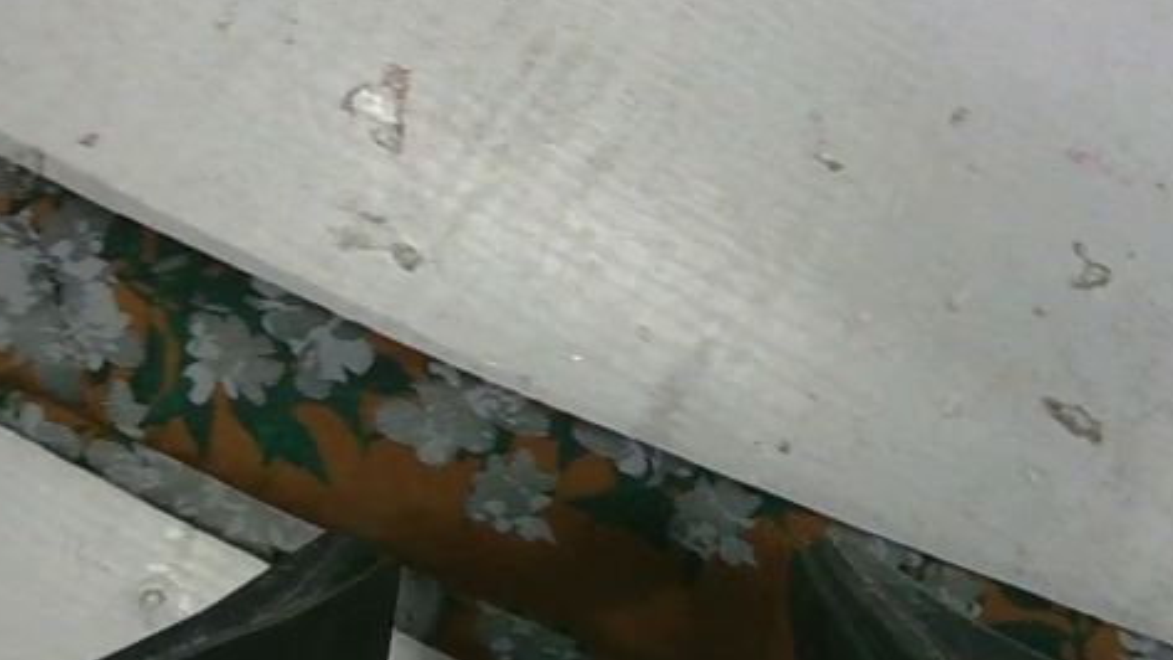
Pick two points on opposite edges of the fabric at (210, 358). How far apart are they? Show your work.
Physical span ≈ 4.0 cm
Edges: (146, 501), (248, 277)
Apparent span = √((248 − 146)² + (501 − 277)²) = 246 px
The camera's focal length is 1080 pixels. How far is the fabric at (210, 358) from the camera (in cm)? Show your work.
Distance = focal length × physical span / apparent span = 1080 × 4.0 / 246 = 17.6 cm
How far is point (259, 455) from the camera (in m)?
0.169
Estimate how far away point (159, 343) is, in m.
0.167
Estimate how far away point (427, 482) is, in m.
0.168
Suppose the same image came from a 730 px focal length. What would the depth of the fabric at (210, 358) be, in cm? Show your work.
Distance = focal length × physical span / apparent span = 730 × 4.0 / 246 = 11.9 cm
